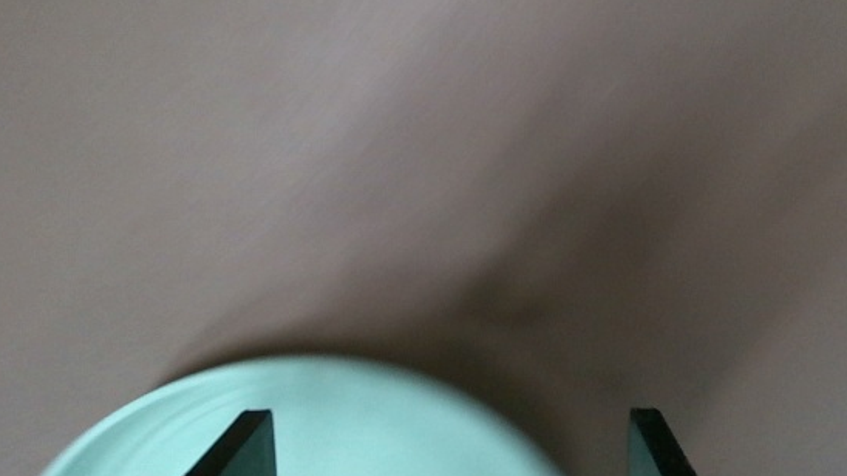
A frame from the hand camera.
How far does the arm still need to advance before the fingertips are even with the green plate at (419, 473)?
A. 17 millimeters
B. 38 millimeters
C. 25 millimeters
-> B
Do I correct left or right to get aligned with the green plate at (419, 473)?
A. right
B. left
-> B
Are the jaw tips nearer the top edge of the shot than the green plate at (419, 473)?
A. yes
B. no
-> A
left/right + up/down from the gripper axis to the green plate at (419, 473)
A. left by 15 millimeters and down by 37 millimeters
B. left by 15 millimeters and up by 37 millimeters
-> A
